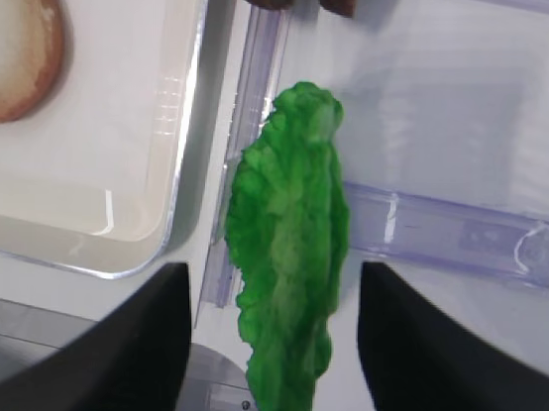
How far away from the viewer does the lettuce located at [291, 270] sit? About 148 mm from the camera.
does the gripper's pointing line pass within 20 mm of the lettuce located at [291, 270] Yes.
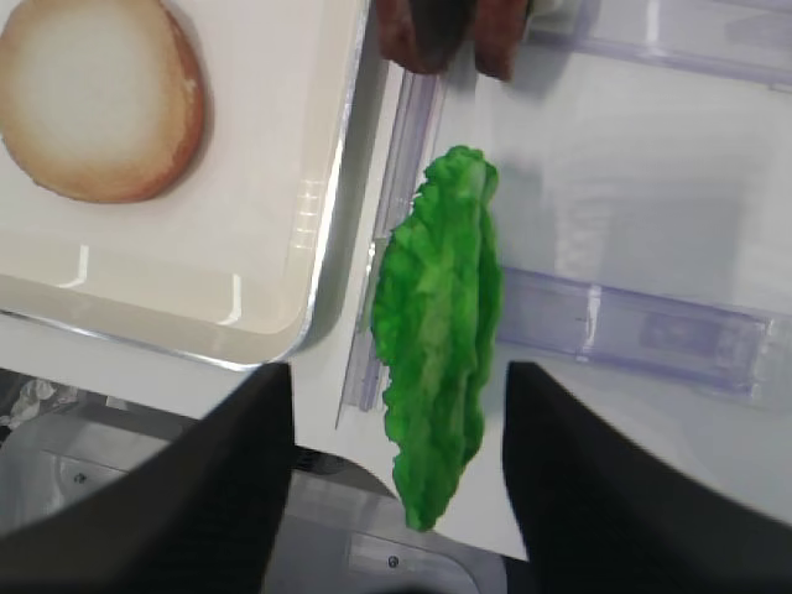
How far away from the viewer does the green lettuce located at [436, 322] sit? About 189 mm from the camera.
does the gripper's pointing line pass within 30 mm of the green lettuce located at [436, 322] Yes.
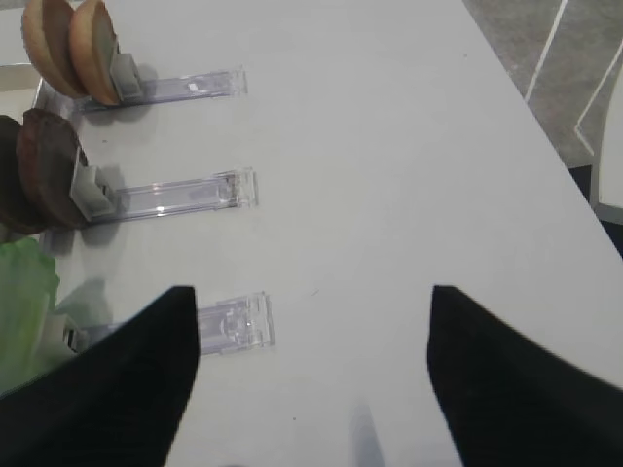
How far away from the viewer does the meat patties located at [44, 166] sit? About 329 mm from the camera.
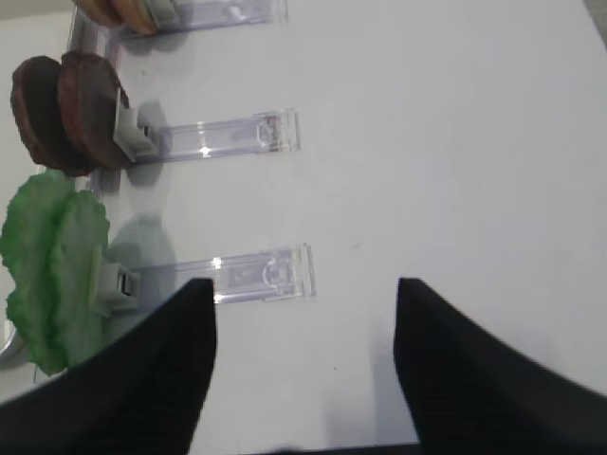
How far away from the viewer does the lettuce sit? About 244 mm from the camera.
